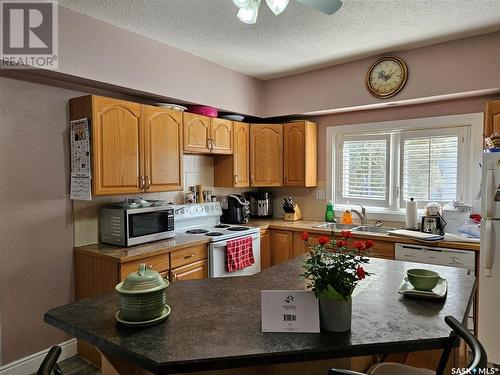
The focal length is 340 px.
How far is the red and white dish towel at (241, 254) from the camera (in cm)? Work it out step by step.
Edge pixels: (240, 237), (240, 270)
True size: about 31.9 cm
Size in pixels = 270 - 237 = 33 px
Distance from the camera = focal length * true size / size in pixels = 340 * 31.9 / 33 = 328.7 cm
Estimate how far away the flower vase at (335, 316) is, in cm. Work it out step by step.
Edge pixels: (335, 298), (335, 332)
True size: about 11.6 cm
Size in pixels = 332 - 298 = 34 px
Distance from the camera = focal length * true size / size in pixels = 340 * 11.6 / 34 = 116.0 cm
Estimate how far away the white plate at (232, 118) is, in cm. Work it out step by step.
Edge pixels: (220, 116), (244, 118)
True size: about 26.9 cm
Size in pixels = sqrt((244 - 220)^2 + (118 - 116)^2) = 24 px
Distance from the camera = focal length * true size / size in pixels = 340 * 26.9 / 24 = 381.1 cm
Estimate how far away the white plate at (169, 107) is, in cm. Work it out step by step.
Edge pixels: (156, 103), (187, 109)
True size: about 29.2 cm
Size in pixels = sqrt((187 - 156)^2 + (109 - 103)^2) = 32 px
Distance from the camera = focal length * true size / size in pixels = 340 * 29.2 / 32 = 310.2 cm
